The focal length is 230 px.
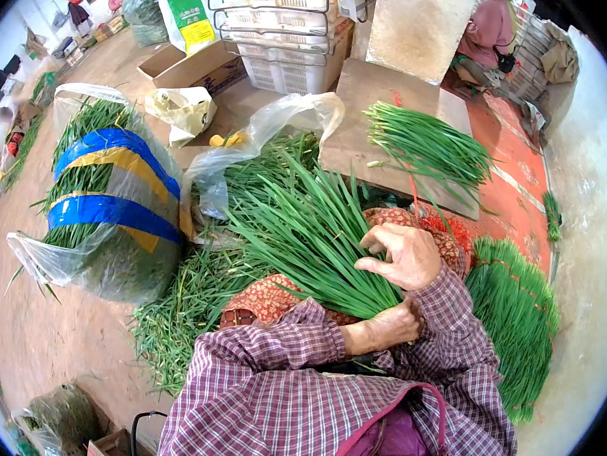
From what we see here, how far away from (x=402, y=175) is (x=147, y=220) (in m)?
0.622

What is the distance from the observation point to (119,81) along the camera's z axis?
1.197m

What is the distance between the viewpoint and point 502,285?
637 mm

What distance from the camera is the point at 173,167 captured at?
67.7 cm

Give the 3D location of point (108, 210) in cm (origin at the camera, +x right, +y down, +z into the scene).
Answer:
(-39.9, -3.7, 35.5)

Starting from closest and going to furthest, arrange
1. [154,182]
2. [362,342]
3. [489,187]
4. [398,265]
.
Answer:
[398,265] → [362,342] → [154,182] → [489,187]

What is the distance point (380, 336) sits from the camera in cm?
32.9

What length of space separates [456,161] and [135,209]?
0.778 metres

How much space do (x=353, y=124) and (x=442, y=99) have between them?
0.341 meters

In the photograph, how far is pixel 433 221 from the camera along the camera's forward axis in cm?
76.7

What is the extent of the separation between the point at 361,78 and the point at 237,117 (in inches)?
26.52

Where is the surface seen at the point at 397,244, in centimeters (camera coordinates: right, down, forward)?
(11.7, 2.0, 27.4)

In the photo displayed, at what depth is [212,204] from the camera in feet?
2.154

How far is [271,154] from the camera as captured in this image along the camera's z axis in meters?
0.700

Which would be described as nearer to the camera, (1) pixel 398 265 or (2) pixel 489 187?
(1) pixel 398 265

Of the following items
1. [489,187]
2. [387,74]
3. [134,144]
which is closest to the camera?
[134,144]

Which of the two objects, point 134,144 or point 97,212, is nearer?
point 97,212

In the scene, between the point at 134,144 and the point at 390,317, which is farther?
the point at 134,144

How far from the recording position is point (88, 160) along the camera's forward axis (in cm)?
32.9

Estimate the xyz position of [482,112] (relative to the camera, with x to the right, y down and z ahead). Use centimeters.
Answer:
(112.5, -71.3, 99.5)

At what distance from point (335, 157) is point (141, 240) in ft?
1.606

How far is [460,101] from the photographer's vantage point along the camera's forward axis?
1.776 feet

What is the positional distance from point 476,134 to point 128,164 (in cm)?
154.5
